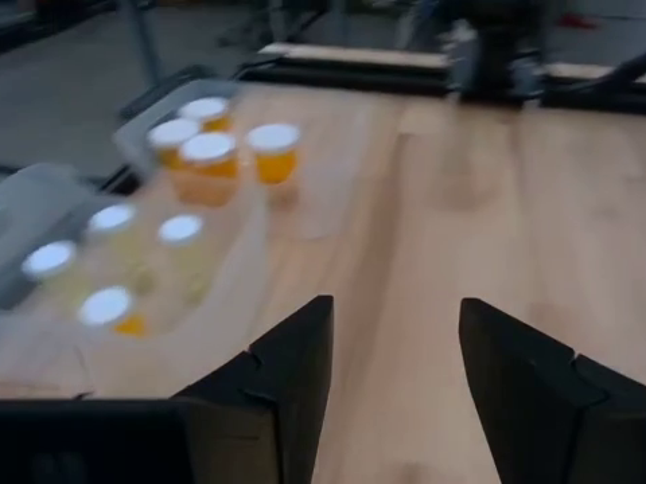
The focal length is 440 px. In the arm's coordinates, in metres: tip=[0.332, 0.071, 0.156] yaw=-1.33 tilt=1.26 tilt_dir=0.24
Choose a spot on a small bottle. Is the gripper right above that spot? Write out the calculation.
Small bottle: pixel (207, 109)
Spot straight below the gripper: below the image
Error right in the image ≈ -0.165 m
Error up in the image ≈ 0.341 m
Image right, in the arm's axes = (cos(yaw), sin(yaw)) = (cos(-1.33), sin(-1.33)) = (0.238, -0.971)
Image up, in the arm's axes = (-sin(yaw), cos(yaw)) = (0.971, 0.238)
Move = error right * image right + error up * image up = -0.165 * (0.238, -0.971) + 0.341 * (0.971, 0.238) = (0.292, 0.241) m
Goal = tip + move = (0.332, 0.071) + (0.292, 0.241) = (0.624, 0.312) m
Length of the move = sqrt(0.292^2 + 0.241^2) = 0.379 m
Lined up (within 0.02 m)? 0.379 >= 0.02, so no
